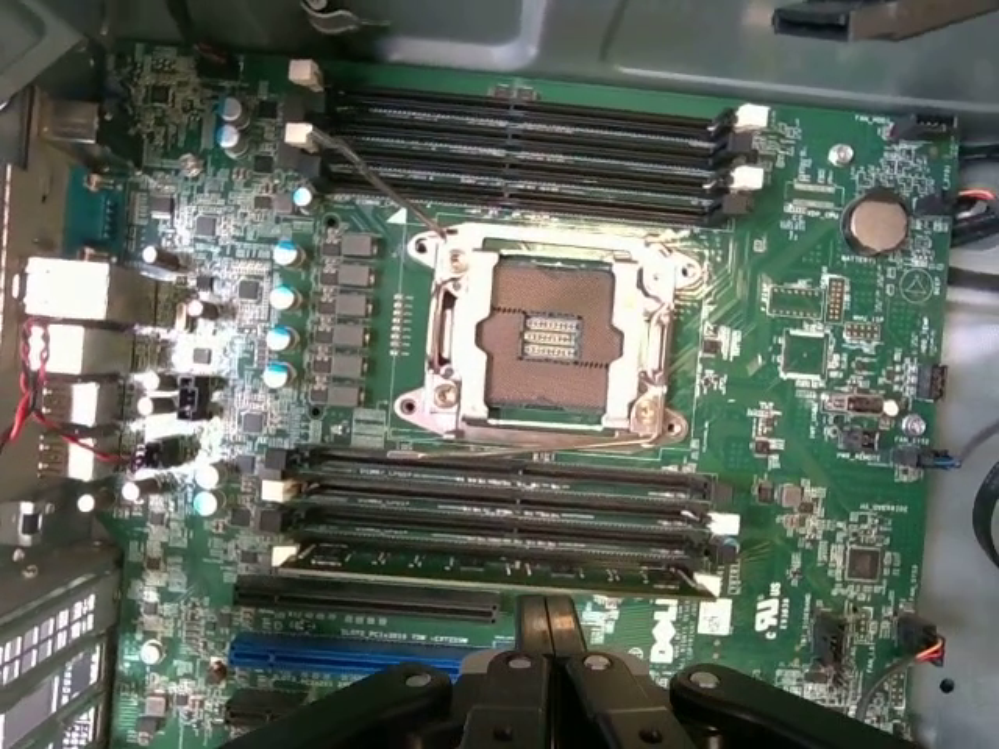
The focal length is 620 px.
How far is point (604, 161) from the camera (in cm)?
21.8
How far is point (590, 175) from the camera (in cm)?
21.5
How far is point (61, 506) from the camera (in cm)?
20.3
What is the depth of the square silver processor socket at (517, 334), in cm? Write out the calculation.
True size ≈ 8.4 cm
Opposite edges: (428, 328), (667, 346)
Size in the image = sqrt((667 - 428)^2 + (346 - 328)^2) = 240 px
Depth = focal length * true size / size in the image = 620 * 8.4 / 240 = 21.7 cm
